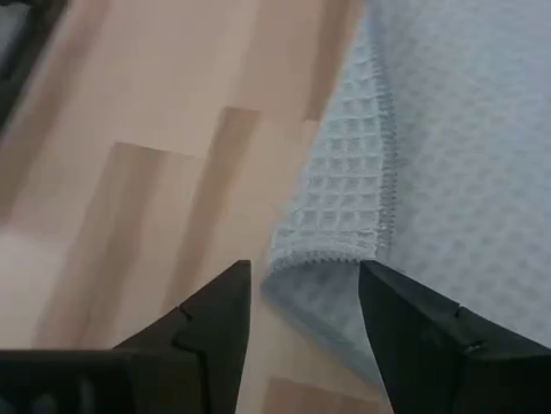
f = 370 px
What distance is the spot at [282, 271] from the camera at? 135 mm
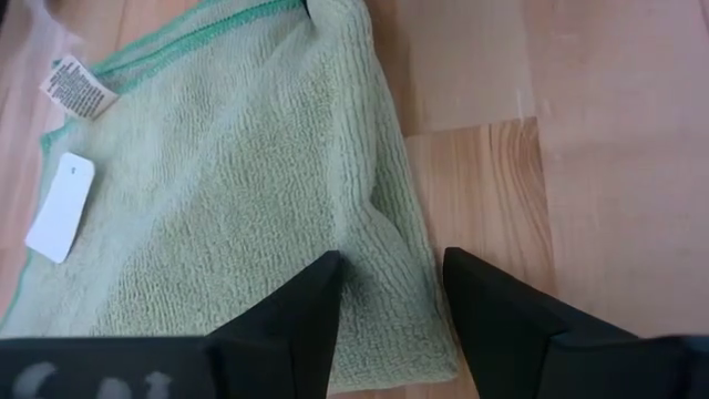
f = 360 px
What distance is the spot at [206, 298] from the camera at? 129 mm
